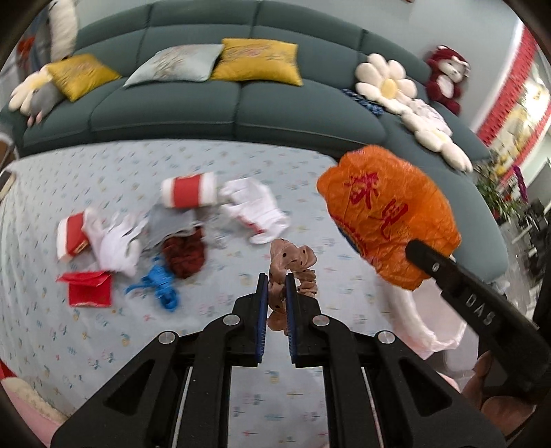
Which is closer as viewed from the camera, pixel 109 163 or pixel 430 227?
pixel 430 227

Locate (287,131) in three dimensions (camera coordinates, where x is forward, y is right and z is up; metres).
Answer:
(0.794, 0.043, 0.372)

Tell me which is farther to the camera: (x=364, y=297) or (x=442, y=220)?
(x=364, y=297)

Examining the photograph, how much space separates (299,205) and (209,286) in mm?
210

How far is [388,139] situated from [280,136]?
1.705ft

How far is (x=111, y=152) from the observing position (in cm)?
36.6

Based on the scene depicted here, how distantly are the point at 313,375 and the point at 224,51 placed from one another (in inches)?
51.67

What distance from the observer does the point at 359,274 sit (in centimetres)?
32.0

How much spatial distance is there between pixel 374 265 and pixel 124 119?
967 mm

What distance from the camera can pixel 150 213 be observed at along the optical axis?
1.005ft

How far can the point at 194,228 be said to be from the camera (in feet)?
0.906

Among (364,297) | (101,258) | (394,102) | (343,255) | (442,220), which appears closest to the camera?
(442,220)

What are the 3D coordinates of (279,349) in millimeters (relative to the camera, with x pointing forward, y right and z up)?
(233, 4, -157)

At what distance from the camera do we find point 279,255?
0.140 meters

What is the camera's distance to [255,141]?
83.1cm

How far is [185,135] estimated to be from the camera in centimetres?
75.0

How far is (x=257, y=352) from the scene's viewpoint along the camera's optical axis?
6.3 centimetres
